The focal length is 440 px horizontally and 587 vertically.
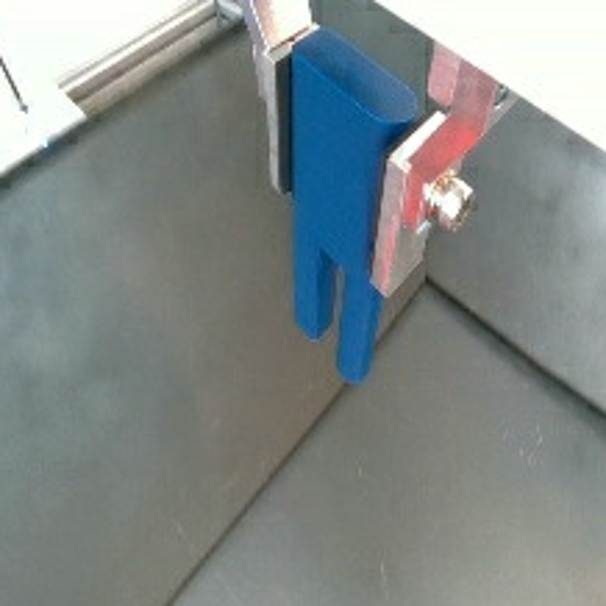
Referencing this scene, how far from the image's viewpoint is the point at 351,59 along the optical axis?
0.407 ft

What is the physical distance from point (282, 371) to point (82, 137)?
0.570ft

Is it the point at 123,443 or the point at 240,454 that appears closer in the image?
the point at 123,443

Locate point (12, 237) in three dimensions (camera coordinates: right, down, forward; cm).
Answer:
(-16.3, -2.7, 24.6)

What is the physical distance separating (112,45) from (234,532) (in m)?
0.68

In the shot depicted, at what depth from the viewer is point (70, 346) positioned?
25.8 cm

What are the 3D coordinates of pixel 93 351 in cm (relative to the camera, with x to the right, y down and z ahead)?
(-12.6, 2.2, 26.3)

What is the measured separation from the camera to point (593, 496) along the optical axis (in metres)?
0.30

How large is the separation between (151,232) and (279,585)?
0.630 feet

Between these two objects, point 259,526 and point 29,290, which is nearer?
point 29,290

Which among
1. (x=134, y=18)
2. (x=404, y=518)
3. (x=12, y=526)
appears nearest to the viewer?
(x=12, y=526)

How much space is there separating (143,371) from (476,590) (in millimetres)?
237

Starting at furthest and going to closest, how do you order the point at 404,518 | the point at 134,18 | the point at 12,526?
the point at 134,18
the point at 404,518
the point at 12,526

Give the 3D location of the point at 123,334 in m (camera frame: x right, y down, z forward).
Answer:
(-0.110, 0.015, 0.271)

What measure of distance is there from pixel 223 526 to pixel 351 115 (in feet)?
0.81

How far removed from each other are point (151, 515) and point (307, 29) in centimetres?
23.8

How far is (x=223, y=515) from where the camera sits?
0.30 metres

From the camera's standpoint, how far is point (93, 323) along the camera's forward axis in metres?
0.26

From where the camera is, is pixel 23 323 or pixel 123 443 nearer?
pixel 23 323

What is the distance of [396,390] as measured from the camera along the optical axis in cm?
34.9

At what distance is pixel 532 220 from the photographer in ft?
1.13

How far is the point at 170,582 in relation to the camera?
28.1 centimetres

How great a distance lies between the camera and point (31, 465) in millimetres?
247
